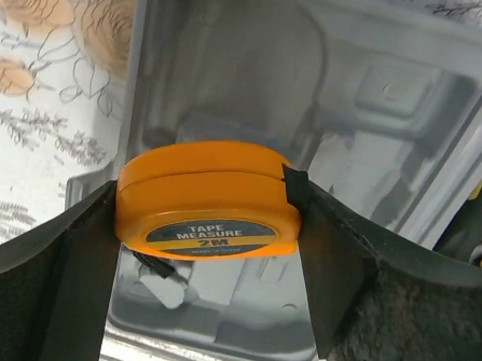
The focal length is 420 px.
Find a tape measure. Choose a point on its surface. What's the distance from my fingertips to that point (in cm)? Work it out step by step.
Where the fingertips would meet: at (209, 191), depth ≈ 14.9 cm
Tape measure: at (194, 200), depth ≈ 11.5 cm
Ahead = object depth - fingertip depth = 11.5 - 14.9 = -3.4 cm
Right of the fingertips ≈ -0.4 cm
Down from the fingertips ≈ -0.2 cm
Distance = √(ahead² + right² + down²) = √((-3.4)² + (-0.4)² + (-0.2)²) = 3.4 cm
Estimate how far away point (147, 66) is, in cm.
15.1
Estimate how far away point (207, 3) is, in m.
0.150
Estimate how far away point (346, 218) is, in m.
0.105
